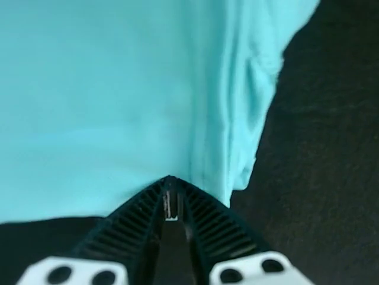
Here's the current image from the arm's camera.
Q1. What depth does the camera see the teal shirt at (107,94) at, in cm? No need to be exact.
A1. Roughly 13cm.

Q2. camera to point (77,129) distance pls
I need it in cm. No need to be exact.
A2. The camera is 13cm from point (77,129).

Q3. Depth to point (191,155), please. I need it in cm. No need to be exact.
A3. I'd estimate 14cm.

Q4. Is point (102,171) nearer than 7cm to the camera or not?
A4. No.

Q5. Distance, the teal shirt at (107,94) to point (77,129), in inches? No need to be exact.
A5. Straight line: 1in.

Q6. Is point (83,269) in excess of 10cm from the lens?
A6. No.

